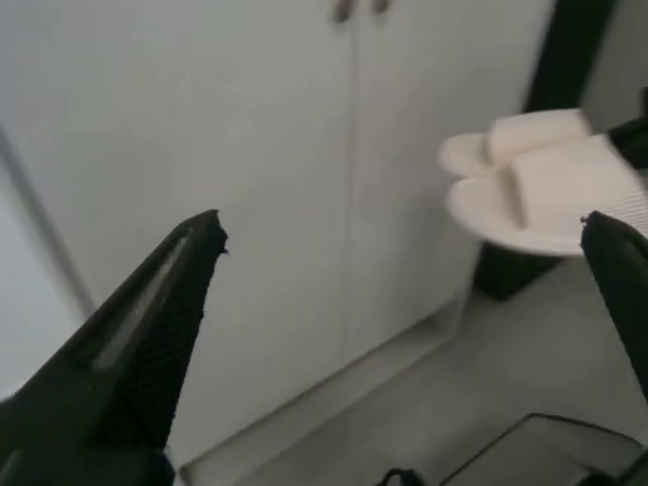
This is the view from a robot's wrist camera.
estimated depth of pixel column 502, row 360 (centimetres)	75
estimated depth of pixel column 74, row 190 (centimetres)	26
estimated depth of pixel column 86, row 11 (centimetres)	22
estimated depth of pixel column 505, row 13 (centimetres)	38
